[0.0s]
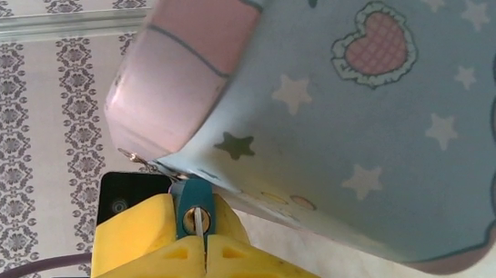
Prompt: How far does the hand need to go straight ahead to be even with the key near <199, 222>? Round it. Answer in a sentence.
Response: The along-axis distance from the fingertips to the key near <199, 222> works out to 1 cm.

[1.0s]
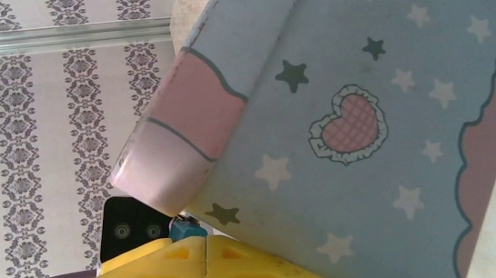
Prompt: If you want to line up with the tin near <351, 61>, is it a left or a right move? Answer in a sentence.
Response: The tin near <351, 61> lies to the gripper's right.

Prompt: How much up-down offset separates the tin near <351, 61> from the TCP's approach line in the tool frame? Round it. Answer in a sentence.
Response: In the wrist camera image, the vertical offset of the tin near <351, 61> from the gripper's pointing line is 5 cm up.

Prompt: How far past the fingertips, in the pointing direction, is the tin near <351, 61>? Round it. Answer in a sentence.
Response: Projected onto the approach axis, the distance from the fingertips to the tin near <351, 61> comes to 2 cm.

